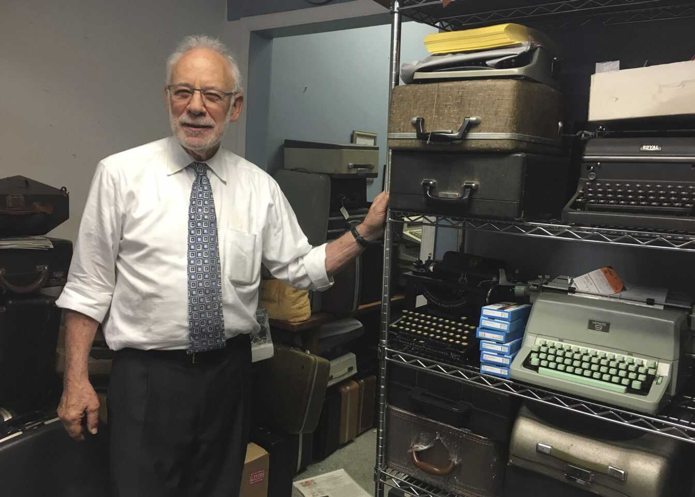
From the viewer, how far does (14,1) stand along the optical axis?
6.98 feet

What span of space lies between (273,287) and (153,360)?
1.16 m

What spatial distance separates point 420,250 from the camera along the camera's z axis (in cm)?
276

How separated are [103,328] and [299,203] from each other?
1386 mm

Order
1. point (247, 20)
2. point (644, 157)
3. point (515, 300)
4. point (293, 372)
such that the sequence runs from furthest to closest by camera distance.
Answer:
point (247, 20) → point (293, 372) → point (515, 300) → point (644, 157)

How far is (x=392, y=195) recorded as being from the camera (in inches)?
65.2

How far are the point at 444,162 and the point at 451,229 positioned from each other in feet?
2.16

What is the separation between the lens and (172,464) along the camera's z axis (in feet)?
5.16

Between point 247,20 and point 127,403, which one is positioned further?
point 247,20

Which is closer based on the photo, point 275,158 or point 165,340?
point 165,340

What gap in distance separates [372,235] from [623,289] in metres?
0.74

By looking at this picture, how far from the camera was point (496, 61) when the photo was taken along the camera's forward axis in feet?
4.74

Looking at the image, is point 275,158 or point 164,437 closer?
point 164,437

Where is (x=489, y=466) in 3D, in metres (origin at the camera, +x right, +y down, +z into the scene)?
(0.42, 0.65, 1.65)

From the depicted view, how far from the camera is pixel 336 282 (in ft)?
9.09

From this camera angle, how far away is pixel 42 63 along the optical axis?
88.3 inches

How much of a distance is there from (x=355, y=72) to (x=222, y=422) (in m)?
2.54

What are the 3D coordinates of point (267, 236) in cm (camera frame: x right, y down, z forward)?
(-25, -4, 175)

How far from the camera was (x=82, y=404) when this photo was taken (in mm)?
1552

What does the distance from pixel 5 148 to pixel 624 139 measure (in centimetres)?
218

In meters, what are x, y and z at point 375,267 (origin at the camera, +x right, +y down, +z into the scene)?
(0.15, 0.10, 2.96)

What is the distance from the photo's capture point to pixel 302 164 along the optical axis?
2959mm

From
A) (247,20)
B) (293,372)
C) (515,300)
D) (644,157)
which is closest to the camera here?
(644,157)
